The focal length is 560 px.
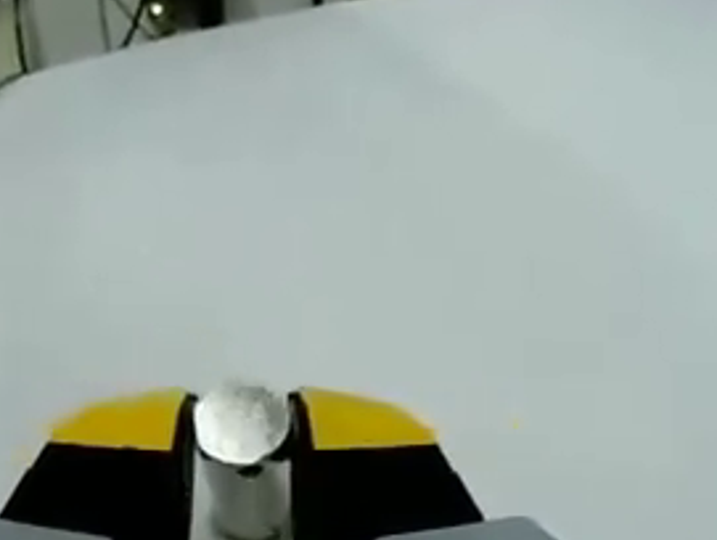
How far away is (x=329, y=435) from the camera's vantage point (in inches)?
3.89

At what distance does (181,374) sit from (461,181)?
0.165 m

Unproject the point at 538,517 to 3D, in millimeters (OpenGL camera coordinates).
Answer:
(59, -79, -159)

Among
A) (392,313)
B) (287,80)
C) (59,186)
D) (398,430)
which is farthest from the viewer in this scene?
(287,80)

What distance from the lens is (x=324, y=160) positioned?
285mm

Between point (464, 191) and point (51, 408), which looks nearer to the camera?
point (51, 408)

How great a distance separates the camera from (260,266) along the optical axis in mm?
230

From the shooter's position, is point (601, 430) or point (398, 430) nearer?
point (398, 430)

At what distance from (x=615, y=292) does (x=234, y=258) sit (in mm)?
165

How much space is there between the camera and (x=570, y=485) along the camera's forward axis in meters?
0.166

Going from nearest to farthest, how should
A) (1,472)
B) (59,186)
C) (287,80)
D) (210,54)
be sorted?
(1,472), (59,186), (287,80), (210,54)

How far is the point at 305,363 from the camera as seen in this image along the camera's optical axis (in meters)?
0.197

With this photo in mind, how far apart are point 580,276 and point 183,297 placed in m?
0.167

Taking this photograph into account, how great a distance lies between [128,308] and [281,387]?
0.230ft

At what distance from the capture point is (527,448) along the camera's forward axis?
0.579ft

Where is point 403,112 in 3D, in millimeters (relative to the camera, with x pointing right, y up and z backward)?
(28, 91, -322)

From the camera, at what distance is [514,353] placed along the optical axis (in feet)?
0.672

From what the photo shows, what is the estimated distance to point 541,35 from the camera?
0.427 meters

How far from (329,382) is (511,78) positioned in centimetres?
26.6

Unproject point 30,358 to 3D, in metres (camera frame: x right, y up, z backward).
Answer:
(-0.119, -0.039, -0.183)

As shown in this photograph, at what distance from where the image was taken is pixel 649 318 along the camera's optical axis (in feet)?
0.710

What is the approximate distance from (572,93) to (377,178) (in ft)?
0.570
